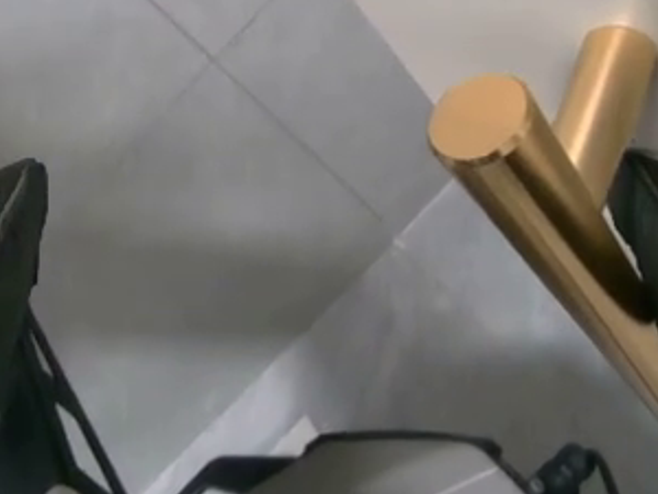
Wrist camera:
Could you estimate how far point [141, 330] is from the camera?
0.792 metres

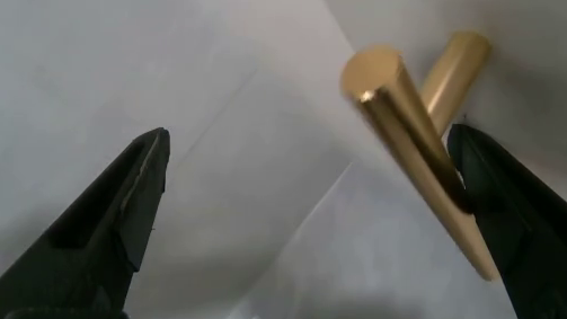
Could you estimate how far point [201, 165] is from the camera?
0.670 metres

